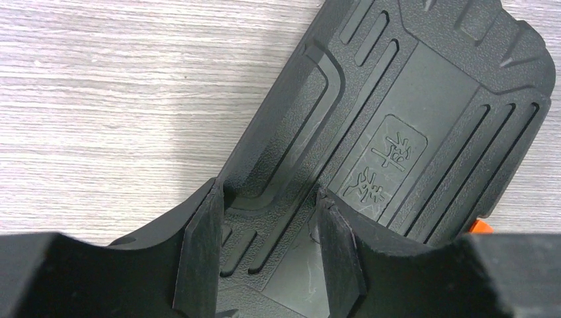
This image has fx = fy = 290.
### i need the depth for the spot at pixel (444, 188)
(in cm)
about 15.8 cm

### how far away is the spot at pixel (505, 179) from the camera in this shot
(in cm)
about 15.9 cm

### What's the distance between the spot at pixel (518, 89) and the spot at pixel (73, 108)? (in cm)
about 27.6 cm

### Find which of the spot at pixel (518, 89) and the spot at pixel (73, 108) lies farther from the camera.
the spot at pixel (73, 108)

